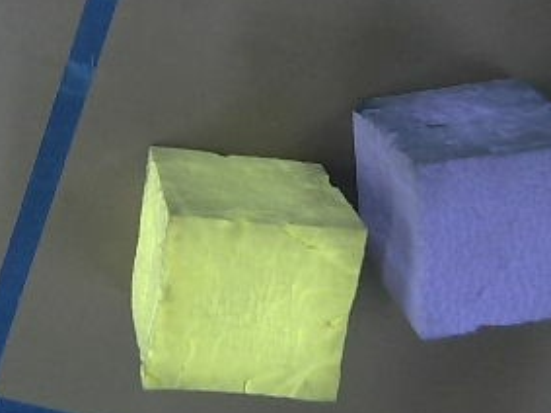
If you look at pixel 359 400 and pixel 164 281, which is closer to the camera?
pixel 164 281

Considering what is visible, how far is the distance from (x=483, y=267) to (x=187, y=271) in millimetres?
88

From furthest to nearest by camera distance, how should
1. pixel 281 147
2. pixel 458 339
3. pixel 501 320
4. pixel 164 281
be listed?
pixel 458 339 > pixel 281 147 > pixel 501 320 > pixel 164 281

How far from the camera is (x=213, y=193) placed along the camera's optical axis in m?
0.28

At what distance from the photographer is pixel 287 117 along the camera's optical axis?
316mm

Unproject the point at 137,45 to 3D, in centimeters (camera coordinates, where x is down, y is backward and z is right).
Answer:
(-5.4, -29.6, -4.6)

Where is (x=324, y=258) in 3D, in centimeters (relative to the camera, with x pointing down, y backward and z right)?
(1.5, -27.0, 1.4)

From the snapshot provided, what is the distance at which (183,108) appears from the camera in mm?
308

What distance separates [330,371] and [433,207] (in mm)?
61

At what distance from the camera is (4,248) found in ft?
1.03

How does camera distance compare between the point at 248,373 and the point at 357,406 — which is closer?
the point at 248,373

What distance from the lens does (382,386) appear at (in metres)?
0.37

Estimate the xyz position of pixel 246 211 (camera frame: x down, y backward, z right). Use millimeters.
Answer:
(1, -268, -9)

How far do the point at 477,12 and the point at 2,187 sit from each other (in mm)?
175

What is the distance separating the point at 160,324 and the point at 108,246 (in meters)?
0.06

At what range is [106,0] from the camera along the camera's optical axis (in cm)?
28.9

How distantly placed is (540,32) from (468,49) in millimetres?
26

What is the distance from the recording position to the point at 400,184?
0.28 meters

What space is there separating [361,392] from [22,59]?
0.605 ft

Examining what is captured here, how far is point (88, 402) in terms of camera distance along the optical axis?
34.6 cm

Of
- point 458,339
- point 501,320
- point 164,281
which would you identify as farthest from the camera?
point 458,339

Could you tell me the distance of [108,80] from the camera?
0.30 metres

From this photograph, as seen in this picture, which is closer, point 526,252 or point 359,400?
point 526,252
